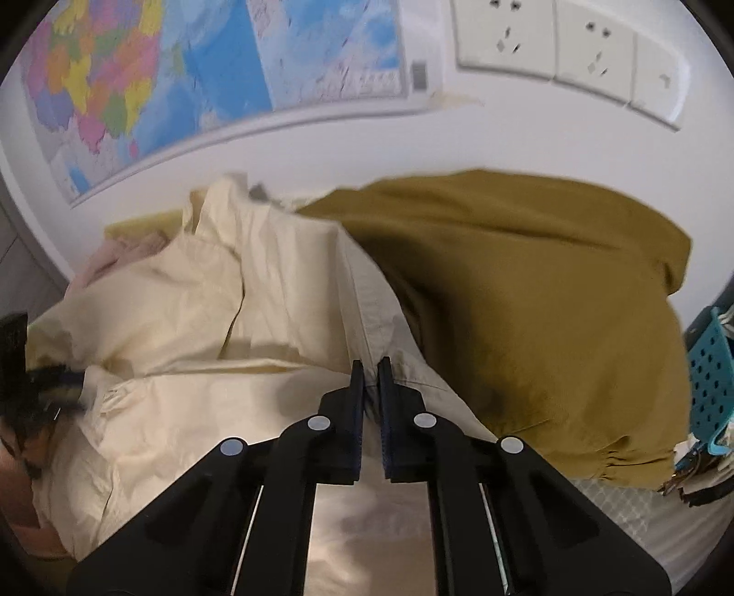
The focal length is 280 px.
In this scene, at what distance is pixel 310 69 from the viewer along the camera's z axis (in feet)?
0.68

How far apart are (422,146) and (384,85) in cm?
7.3

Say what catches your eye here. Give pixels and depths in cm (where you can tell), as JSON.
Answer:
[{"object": "cream garment", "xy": [183, 298], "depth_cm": 23.8}, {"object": "map", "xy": [137, 82]}, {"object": "teal perforated basket", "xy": [710, 366]}, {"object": "mustard cloth", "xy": [527, 298]}]

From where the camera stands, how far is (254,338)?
0.22 metres

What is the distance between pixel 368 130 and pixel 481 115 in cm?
11.3

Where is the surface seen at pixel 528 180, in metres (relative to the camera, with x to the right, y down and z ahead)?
(0.151, -0.109, 0.220)

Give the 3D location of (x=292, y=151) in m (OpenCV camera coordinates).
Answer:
(-0.088, -0.167, 0.289)

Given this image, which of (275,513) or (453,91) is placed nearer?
(275,513)

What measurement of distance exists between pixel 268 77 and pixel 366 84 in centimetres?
10.9

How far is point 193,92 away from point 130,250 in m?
0.29

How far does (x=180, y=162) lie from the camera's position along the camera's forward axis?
29.5 centimetres

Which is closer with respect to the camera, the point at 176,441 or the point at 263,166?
the point at 176,441

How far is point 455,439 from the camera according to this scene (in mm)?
68

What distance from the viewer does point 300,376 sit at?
0.18 meters

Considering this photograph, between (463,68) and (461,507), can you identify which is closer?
(461,507)

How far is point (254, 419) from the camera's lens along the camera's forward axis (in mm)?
169

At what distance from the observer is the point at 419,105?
0.704 ft

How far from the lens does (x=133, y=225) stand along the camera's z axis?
39.8 centimetres
